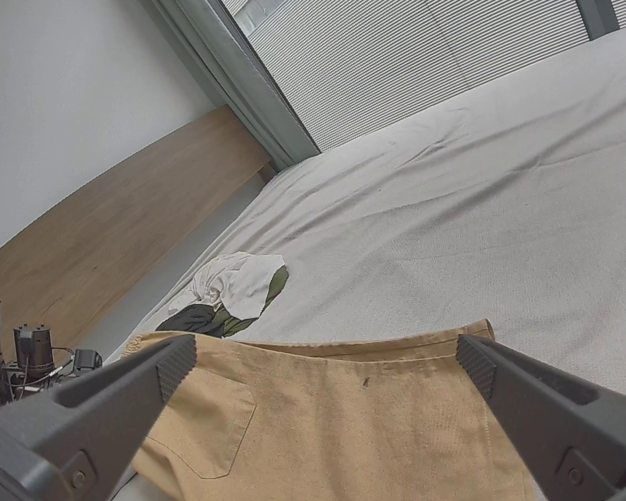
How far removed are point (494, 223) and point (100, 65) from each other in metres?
1.55

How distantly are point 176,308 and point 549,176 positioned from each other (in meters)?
0.78

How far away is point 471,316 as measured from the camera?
27.0 cm

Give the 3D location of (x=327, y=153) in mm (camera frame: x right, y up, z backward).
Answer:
(65, 439, -1236)

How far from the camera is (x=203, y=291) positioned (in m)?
0.65

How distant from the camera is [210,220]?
1195 millimetres

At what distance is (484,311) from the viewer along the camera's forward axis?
0.868ft

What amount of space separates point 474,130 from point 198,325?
0.74 meters

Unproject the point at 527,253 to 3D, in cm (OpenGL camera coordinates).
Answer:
(24.0, -1.2, -27.2)

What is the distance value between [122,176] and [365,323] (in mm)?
1047

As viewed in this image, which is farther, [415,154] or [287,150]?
[287,150]

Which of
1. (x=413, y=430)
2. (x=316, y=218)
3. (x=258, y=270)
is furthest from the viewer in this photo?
(x=316, y=218)

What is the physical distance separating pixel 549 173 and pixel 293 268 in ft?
1.60

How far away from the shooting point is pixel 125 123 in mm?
1024

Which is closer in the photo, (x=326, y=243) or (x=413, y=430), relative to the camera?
(x=413, y=430)

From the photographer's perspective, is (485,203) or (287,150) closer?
(485,203)

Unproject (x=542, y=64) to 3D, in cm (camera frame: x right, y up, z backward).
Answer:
(72.4, 54.6, -59.4)

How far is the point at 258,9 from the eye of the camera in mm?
1028

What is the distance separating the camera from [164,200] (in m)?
1.05

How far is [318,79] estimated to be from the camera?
45.59 inches

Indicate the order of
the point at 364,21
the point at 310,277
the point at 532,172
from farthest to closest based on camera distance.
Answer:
the point at 364,21, the point at 310,277, the point at 532,172

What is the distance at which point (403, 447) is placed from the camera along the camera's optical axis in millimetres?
195

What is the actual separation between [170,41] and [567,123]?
172.8 centimetres
